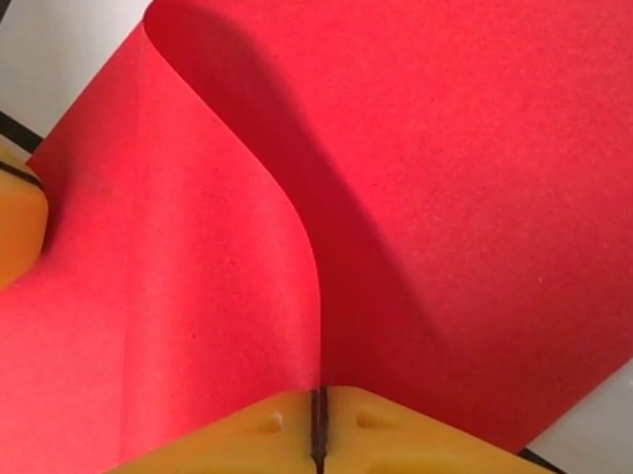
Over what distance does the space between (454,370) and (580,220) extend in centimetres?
2.8

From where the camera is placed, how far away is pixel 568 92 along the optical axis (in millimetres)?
90

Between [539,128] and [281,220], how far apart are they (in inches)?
1.65

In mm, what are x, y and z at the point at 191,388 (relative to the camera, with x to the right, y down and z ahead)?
(-21, 25, 107)

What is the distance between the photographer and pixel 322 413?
8.3 cm

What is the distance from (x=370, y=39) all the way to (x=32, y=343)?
3.33 inches

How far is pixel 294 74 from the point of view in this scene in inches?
4.09

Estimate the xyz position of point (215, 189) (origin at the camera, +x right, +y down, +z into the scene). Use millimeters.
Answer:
(-17, -8, 105)

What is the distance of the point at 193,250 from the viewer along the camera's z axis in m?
0.11

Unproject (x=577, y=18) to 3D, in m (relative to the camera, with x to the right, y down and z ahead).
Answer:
(0.038, -0.032, 0.090)

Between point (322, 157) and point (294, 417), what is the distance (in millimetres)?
41

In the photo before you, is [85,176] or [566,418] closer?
[566,418]

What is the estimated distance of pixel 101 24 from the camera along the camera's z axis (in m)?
0.12

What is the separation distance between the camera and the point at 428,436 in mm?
76

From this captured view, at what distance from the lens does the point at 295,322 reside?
0.10 meters

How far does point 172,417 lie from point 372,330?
0.123ft

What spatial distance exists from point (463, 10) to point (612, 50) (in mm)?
22

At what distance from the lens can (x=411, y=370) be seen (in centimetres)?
9.7

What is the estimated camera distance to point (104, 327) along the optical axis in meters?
0.12

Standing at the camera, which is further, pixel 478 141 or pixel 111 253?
pixel 111 253

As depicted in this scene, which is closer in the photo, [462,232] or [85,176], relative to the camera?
[462,232]
